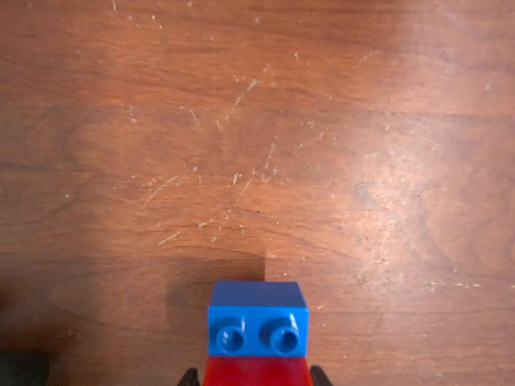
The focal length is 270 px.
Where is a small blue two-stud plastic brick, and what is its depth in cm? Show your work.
Position in the image: (258, 312)
Opposite edges: (208, 318), (308, 320)
Apparent span = sqrt((308 - 208)**2 + (320 - 318)**2) = 100 px
Real span ~ 3.2 cm
Depth = focal length * real span / apparent span = 270 * 3.2 / 100 = 8.6 cm
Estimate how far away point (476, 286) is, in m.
0.13
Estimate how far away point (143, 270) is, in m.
0.12
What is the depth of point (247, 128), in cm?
11.3
